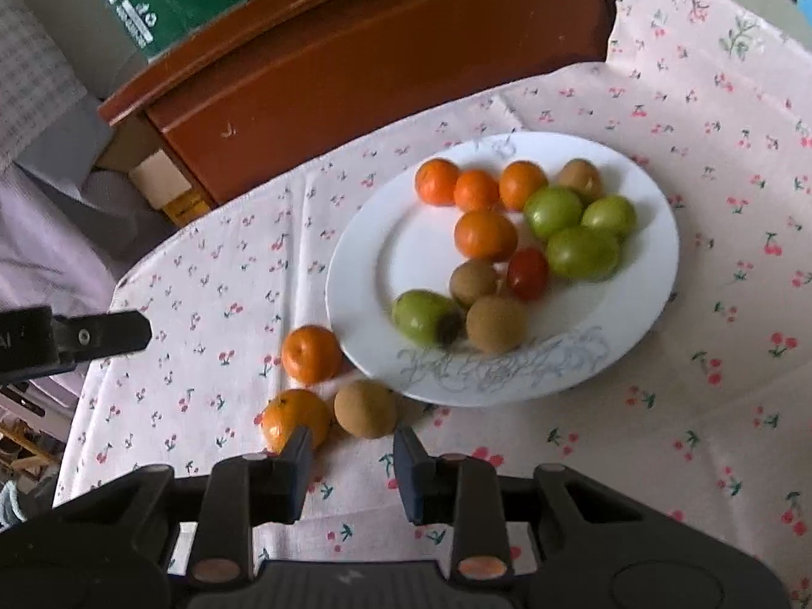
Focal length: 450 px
[request] If a wiper moved leftward across the whole photo, which would it pass later, the brown kiwi located at (579,175) or the brown round fruit located at (362,406)?
[reply] the brown round fruit
[request] To stack the brown kiwi located at (579,175) on top of the brown round fruit located at (362,406), which way across the picture must the brown kiwi located at (579,175) be moved, left or right?
[reply] left
